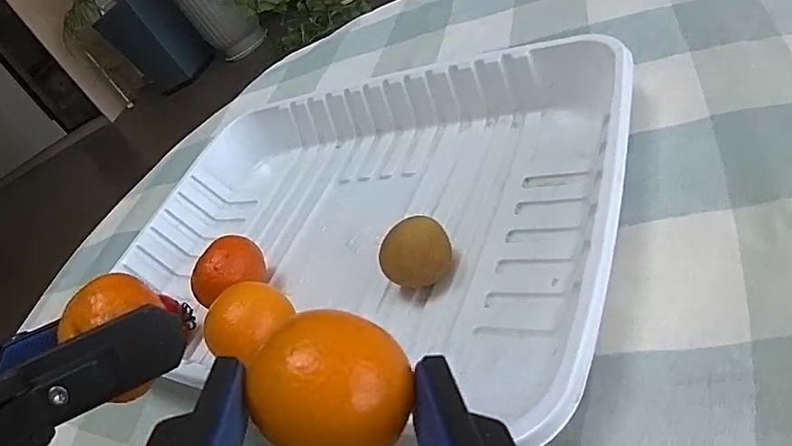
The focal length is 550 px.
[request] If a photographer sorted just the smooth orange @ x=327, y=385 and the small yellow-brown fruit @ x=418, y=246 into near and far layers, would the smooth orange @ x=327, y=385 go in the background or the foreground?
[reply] The foreground
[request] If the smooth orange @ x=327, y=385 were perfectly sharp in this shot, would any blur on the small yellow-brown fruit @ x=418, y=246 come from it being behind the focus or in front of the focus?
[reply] Behind the focus
